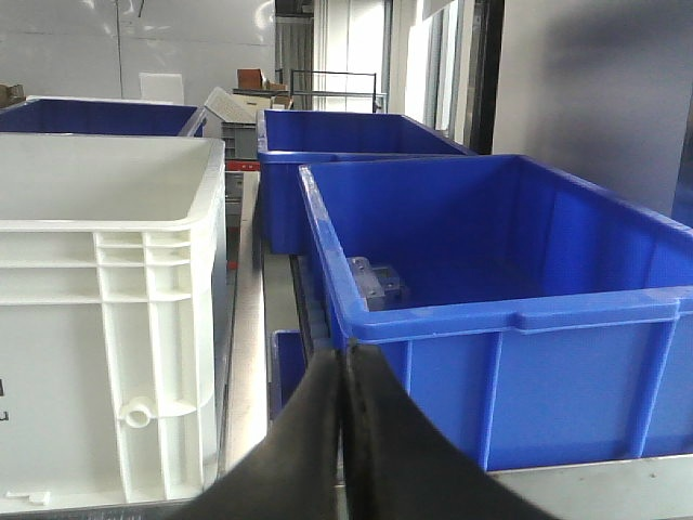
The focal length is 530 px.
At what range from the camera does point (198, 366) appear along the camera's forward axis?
361 millimetres

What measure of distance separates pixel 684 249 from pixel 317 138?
849mm

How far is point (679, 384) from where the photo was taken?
424mm

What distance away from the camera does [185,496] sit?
1.234ft

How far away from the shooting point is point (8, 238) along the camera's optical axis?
30.4 cm

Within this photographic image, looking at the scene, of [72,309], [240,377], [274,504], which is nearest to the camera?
[274,504]

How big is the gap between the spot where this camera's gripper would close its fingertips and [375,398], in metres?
0.03

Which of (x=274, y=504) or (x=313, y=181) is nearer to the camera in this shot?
(x=274, y=504)

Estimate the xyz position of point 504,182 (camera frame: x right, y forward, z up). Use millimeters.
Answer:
(242, 826, 99)

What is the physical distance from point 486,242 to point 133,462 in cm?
63.7

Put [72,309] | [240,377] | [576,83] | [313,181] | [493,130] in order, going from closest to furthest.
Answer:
1. [72,309]
2. [240,377]
3. [313,181]
4. [576,83]
5. [493,130]

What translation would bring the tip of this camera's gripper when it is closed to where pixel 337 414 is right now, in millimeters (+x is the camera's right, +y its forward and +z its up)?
(-2, -33, 3)

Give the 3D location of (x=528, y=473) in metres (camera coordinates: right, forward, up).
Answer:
(0.142, 0.422, -0.179)

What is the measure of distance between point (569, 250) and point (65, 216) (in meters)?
0.59

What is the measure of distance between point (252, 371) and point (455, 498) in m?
0.43

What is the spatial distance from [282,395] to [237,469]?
1.526 feet

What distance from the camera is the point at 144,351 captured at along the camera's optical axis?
34.2 cm

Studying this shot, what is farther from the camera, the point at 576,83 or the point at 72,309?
the point at 576,83

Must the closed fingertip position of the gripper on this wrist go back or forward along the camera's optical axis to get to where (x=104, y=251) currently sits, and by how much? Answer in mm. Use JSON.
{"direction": "forward", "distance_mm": 192}

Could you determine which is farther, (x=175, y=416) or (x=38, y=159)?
(x=38, y=159)

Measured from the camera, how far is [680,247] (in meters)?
0.49

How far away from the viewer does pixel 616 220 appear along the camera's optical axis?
58.4 cm

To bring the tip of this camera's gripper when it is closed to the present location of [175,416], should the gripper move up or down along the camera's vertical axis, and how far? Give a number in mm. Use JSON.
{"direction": "down", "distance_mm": 85}

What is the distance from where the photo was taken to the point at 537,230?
0.75m

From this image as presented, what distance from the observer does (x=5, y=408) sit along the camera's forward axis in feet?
1.13

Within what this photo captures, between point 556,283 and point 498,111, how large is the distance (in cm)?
45.3

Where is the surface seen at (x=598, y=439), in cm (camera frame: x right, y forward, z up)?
(20.1, 43.2, -15.5)
